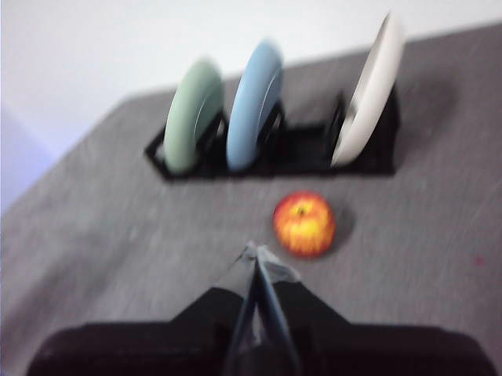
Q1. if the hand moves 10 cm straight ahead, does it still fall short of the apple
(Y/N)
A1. Y

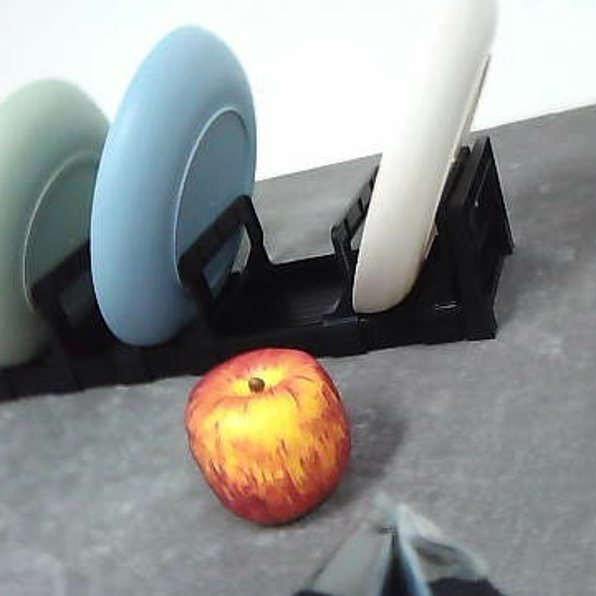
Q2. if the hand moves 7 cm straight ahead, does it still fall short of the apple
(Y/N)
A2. Y

